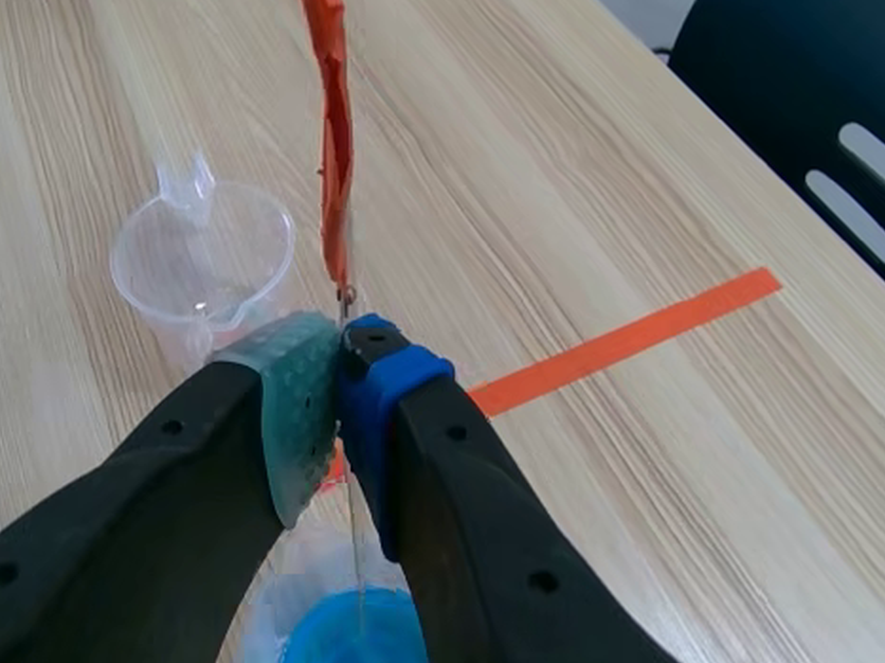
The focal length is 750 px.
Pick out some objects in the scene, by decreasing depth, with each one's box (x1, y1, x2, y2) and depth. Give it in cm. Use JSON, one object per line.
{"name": "clear plastic cup", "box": [110, 157, 294, 371], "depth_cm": 44.1}
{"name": "orange tape strip", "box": [326, 269, 781, 487], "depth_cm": 43.7}

